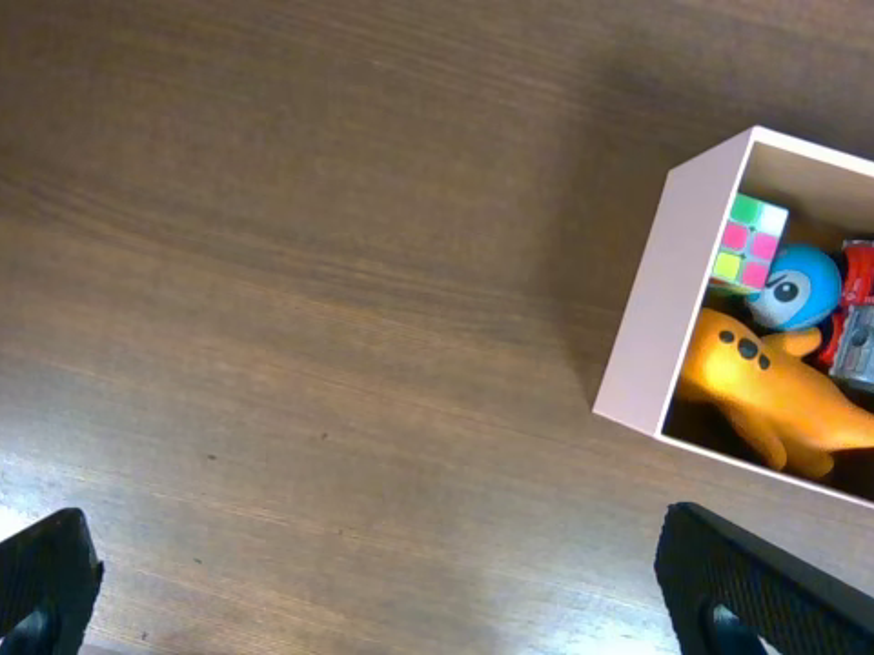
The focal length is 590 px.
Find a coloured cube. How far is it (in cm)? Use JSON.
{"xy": [756, 221], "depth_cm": 37.5}
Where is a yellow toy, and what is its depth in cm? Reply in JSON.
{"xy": [780, 401], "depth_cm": 36.5}
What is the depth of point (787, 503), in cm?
43.3
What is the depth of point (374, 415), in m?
0.43
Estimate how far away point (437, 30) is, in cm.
43.6
